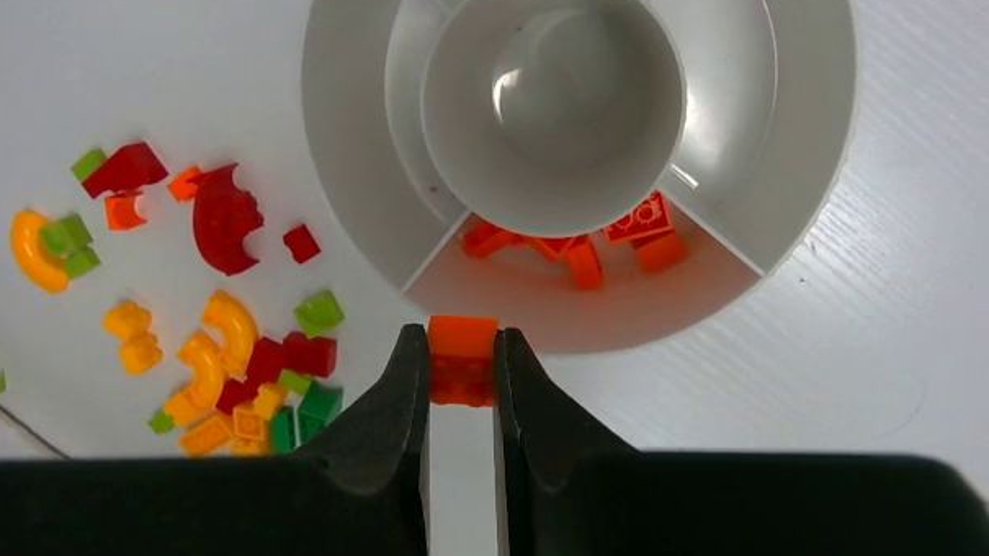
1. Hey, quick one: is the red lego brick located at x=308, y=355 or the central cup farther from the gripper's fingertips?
the red lego brick
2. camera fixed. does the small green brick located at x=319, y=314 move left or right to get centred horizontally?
right
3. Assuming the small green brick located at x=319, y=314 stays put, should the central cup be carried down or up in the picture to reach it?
down
